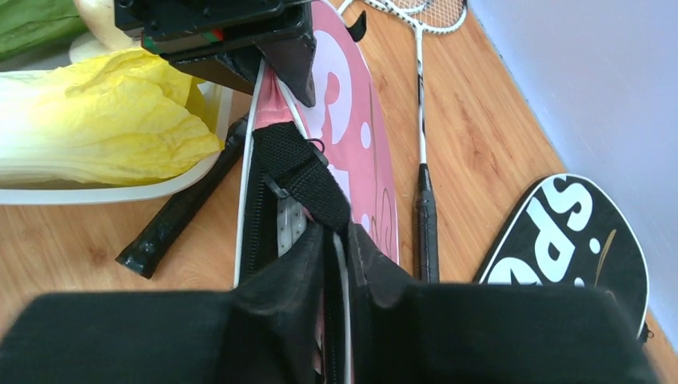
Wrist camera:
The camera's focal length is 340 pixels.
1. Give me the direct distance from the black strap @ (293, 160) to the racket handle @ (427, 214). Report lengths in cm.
The vector from the black strap @ (293, 160) to the racket handle @ (427, 214) has a length of 26.5 cm.
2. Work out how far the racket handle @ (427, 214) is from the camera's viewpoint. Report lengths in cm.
The camera sees the racket handle @ (427, 214) at a depth of 37.6 cm.
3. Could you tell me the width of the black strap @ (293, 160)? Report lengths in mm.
For the black strap @ (293, 160), the width is 21 mm.
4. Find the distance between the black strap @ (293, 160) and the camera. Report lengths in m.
The black strap @ (293, 160) lies at roughly 0.143 m from the camera.
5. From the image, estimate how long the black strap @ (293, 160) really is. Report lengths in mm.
The estimated length of the black strap @ (293, 160) is 55 mm.
